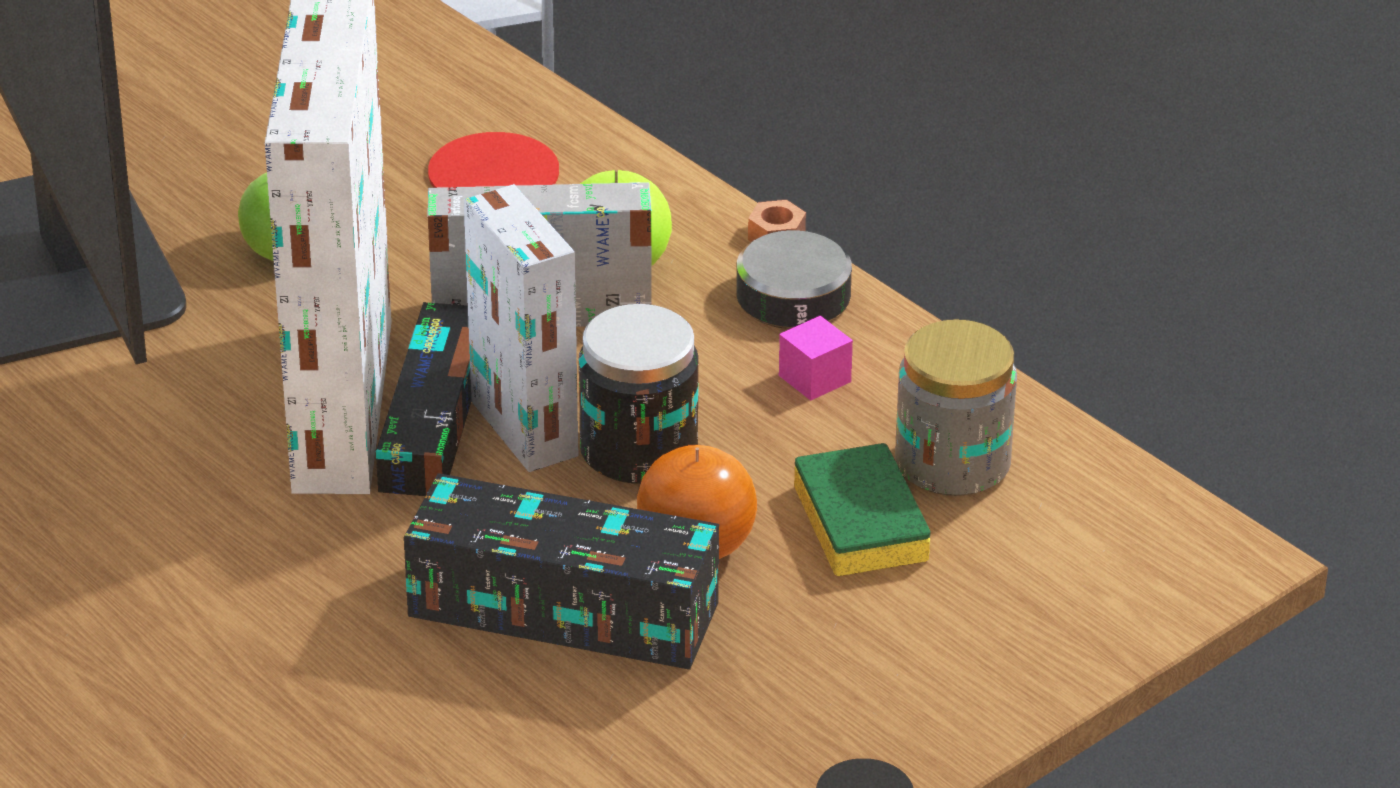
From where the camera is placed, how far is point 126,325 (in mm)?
2521

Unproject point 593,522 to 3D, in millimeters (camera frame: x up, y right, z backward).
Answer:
(-84, -70, -2468)

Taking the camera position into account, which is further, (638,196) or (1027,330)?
(1027,330)

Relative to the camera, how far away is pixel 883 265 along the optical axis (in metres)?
3.949

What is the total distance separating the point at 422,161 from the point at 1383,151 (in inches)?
60.66

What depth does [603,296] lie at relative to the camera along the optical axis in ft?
8.999

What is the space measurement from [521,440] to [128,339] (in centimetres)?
28.4

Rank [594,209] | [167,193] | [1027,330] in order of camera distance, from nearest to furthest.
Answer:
[594,209] < [167,193] < [1027,330]

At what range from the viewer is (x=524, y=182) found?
290.2 centimetres

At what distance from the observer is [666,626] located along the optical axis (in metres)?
2.439

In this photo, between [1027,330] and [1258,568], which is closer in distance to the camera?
[1258,568]

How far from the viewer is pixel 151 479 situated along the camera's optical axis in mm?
2613

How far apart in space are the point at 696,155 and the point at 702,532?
1.690 m

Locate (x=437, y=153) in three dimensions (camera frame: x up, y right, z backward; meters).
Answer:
(0.188, -0.205, -2.934)

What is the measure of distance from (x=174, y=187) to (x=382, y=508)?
435mm

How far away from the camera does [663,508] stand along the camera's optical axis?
98.50 inches

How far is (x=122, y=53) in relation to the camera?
305.5 cm
